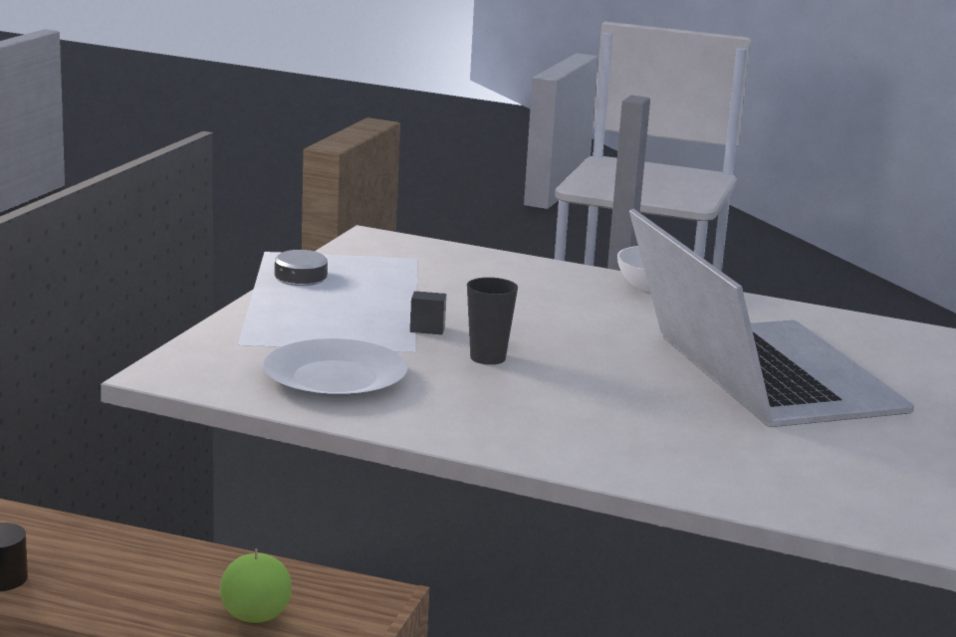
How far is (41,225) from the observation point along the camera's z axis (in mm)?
2577

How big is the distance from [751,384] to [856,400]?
0.587 ft

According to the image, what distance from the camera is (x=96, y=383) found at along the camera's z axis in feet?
9.215

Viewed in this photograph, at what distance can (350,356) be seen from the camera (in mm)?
2371

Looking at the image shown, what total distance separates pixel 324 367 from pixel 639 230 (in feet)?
1.646

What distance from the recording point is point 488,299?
2.345 m

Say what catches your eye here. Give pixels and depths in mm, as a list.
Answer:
- laptop [728, 349]: 2265 mm
- cup [490, 318]: 2357 mm

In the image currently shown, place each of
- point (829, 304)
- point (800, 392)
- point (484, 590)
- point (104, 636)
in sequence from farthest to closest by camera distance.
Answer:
point (829, 304) > point (484, 590) > point (800, 392) > point (104, 636)

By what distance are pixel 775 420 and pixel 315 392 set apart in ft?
2.037

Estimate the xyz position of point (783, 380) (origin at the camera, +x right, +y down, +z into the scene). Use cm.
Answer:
(43.3, 8.8, 236.1)

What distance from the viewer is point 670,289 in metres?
2.400

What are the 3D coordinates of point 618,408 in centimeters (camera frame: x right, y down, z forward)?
(19.2, 12.3, 227.0)

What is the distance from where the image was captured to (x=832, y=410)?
2.273 m

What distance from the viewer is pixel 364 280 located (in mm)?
2699

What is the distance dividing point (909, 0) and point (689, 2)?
1178 millimetres

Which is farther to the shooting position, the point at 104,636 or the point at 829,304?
the point at 829,304

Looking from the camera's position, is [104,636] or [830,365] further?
[830,365]

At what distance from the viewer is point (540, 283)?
273.4 cm
